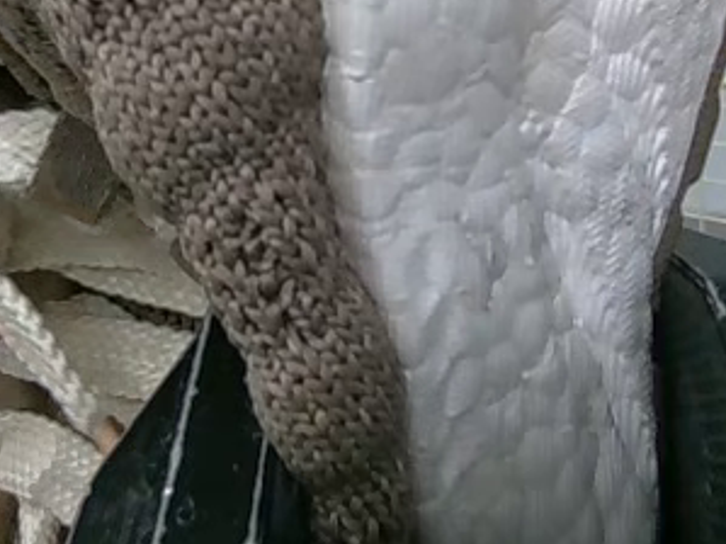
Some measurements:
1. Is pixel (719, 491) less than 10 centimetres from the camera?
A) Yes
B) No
A)
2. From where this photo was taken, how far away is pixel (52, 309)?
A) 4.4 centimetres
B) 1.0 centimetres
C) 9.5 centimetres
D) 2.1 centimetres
C)
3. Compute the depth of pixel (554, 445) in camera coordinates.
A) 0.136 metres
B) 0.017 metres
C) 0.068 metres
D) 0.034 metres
C)
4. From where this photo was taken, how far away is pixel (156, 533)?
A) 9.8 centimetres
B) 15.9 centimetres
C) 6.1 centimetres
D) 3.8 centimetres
C)
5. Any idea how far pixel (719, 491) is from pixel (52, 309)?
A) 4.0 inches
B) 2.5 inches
B)
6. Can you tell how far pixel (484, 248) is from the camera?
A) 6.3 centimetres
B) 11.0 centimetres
A)
